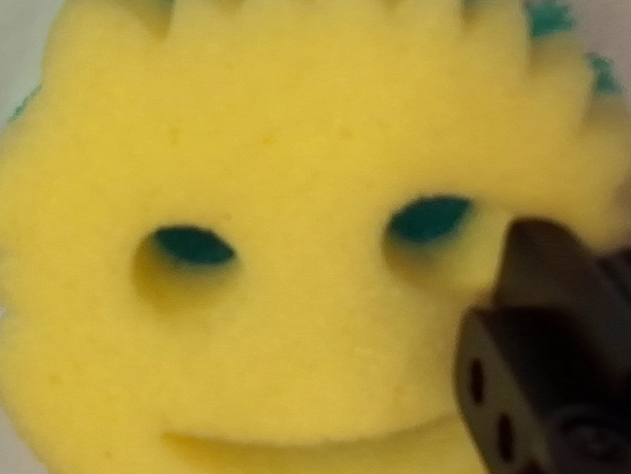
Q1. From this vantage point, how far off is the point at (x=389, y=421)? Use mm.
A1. 167mm

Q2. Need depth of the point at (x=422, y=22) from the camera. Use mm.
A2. 144mm

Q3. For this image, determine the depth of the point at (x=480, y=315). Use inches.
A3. 5.8in

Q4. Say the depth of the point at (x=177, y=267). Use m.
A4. 0.165m

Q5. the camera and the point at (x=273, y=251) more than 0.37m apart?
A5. no

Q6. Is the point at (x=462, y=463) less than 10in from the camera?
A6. yes

